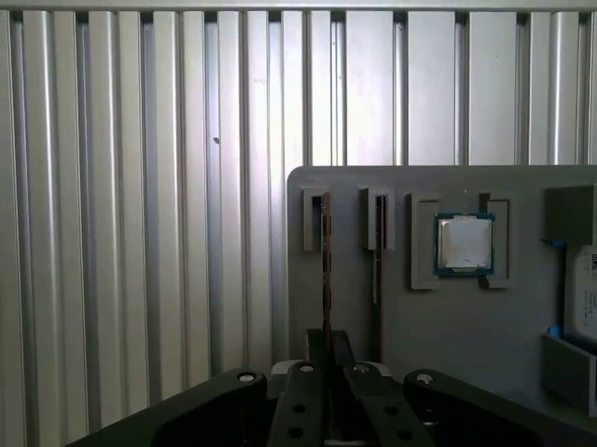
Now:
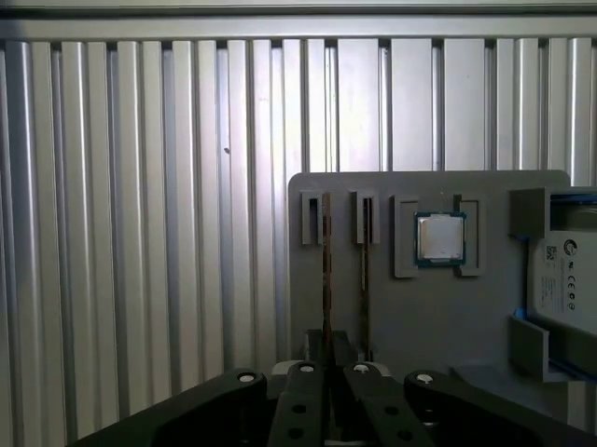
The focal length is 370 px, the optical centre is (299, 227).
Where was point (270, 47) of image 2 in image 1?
[268, 19]
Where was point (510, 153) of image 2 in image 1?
[544, 144]
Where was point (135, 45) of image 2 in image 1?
[110, 15]
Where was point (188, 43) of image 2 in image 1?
[172, 14]
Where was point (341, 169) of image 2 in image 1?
[349, 163]
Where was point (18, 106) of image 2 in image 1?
out of view
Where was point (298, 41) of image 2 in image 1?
[299, 13]
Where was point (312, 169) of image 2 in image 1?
[314, 162]
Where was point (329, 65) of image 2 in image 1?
[336, 42]
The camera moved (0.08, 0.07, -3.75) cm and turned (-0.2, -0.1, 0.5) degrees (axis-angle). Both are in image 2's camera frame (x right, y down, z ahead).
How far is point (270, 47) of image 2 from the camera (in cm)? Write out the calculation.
Same point in image 1: (268, 19)
Lens distortion: small
With the camera's turn undone = (268, 19) rotated by (0.2, 0.1, -0.5) degrees = (267, 18)
Disparity in y = 18 - 47 = -29 px
Pixels from centre = 18 - 227 = -209 px
Depth = (focal length · move down - pixels from centre · move ahead) / disparity = (370 · 0.07 - (-209) · (-3.75)) / (-29) = (25.9 - 783.75) / (-29) = -757.85 / (-29) = 26.1 cm
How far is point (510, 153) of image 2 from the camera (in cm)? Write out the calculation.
Same point in image 1: (544, 144)
Lens distortion: small
With the camera's turn undone = (544, 144) rotated by (0.2, 0.1, -0.5) degrees = (544, 140)
Disparity in x = 544 - 510 = 34 px
Pixels from centre = 544 - 299 = 245 px
Depth = (focal length · move right - pixels from centre · move ahead) / disparity = (370 · 0.08 - 245 · (-3.75)) / 34 = (29.6 - (-918.75)) / 34 = 948.35 / 34 = 27.9 cm
